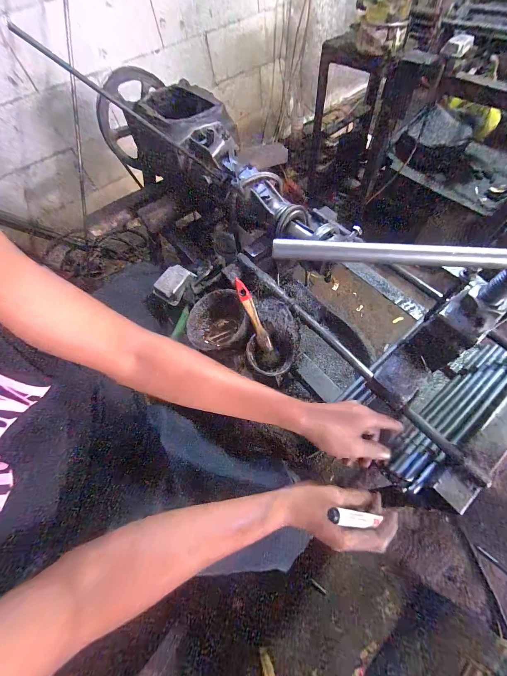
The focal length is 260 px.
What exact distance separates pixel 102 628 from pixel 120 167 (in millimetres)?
1648

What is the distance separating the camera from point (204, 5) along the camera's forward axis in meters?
1.226

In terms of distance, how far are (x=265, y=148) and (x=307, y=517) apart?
2.292 m

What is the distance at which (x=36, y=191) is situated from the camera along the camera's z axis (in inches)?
52.94

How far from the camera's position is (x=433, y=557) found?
802mm

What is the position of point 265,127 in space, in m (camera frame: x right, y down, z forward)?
(0.096, -1.490, 1.829)

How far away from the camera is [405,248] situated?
0.782 ft

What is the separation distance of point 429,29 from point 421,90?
9.79 inches

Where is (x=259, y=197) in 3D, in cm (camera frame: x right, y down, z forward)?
(1.6, -27.1, 49.8)

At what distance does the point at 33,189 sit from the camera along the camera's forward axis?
1.335m

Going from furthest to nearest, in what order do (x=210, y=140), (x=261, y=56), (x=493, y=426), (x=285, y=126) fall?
(x=285, y=126) → (x=261, y=56) → (x=210, y=140) → (x=493, y=426)

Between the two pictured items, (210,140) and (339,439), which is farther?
(210,140)

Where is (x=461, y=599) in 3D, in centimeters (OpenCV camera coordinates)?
(59.4, 74.0, 71.7)

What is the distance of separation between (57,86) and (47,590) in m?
1.638

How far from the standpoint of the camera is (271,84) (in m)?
1.619

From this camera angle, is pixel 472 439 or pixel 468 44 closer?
pixel 472 439

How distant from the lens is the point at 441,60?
2.557 ft

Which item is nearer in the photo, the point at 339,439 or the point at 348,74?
the point at 339,439

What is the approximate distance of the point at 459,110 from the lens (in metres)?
1.080

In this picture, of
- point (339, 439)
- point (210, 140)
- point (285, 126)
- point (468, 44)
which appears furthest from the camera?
point (285, 126)

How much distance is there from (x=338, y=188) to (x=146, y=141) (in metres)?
1.300

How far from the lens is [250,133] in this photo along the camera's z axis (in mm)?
1869

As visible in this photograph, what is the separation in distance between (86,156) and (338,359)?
5.193 ft
